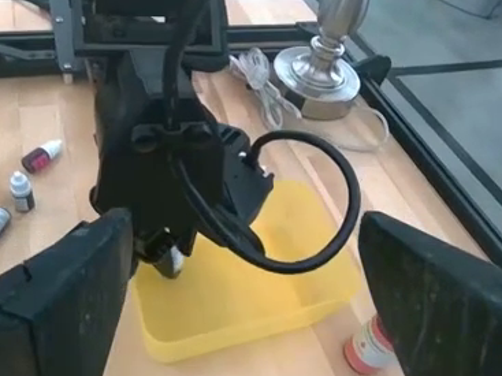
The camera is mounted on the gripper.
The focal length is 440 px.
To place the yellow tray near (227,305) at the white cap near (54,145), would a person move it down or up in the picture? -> up
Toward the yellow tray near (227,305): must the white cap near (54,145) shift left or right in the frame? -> right
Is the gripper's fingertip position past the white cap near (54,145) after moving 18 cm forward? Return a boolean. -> False
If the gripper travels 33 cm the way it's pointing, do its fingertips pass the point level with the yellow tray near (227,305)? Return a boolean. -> True
